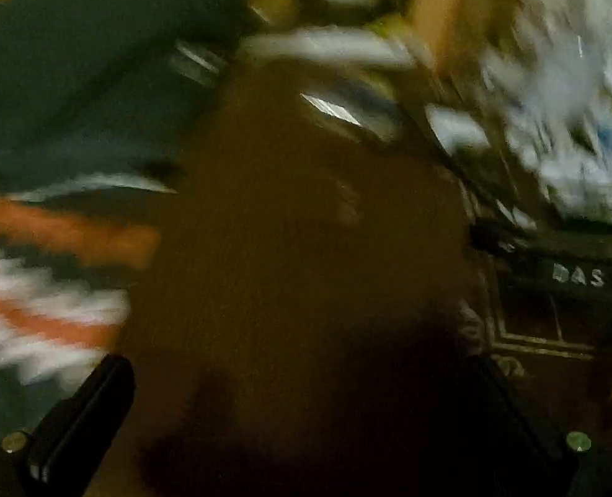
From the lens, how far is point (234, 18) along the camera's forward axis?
0.340 meters

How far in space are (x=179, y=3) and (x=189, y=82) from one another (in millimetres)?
99

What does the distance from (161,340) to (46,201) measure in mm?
179

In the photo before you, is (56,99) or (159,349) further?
(56,99)

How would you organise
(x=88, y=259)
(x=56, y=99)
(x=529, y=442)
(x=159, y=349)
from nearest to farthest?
(x=529, y=442) → (x=159, y=349) → (x=88, y=259) → (x=56, y=99)

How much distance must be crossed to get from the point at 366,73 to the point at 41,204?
1.099 ft

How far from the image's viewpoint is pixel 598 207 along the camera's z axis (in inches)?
11.41

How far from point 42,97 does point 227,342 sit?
0.986 ft

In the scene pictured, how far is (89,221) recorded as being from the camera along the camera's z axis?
0.806ft

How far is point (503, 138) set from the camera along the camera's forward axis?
361mm

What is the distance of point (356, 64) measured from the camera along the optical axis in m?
0.372

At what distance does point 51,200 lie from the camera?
9.76 inches

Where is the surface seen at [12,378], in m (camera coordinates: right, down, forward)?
(-0.180, 0.080, 0.174)

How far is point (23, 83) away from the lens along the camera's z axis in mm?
272

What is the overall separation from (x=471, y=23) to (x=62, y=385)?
0.524 metres

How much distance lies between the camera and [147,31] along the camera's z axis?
0.972 ft

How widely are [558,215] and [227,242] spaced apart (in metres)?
0.291

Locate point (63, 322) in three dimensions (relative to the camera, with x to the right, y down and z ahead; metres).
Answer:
(-0.153, 0.046, 0.203)

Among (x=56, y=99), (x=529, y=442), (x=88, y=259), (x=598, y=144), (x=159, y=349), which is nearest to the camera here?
(x=529, y=442)

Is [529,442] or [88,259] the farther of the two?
[88,259]

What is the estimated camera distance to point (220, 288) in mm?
187

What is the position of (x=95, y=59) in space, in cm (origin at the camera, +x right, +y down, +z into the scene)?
(-19.3, -17.7, 28.2)

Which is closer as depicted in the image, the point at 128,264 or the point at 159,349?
the point at 159,349
